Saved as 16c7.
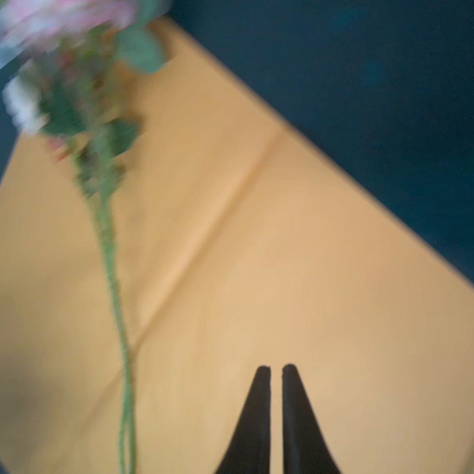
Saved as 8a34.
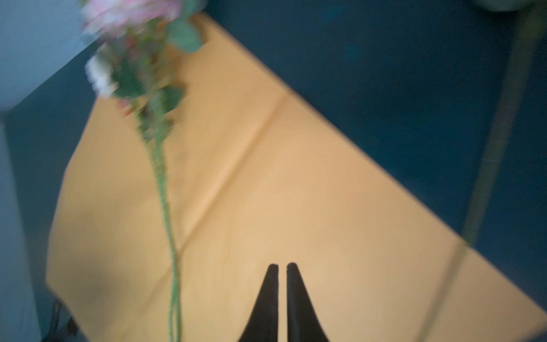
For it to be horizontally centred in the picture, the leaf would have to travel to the right.
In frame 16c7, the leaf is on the left.
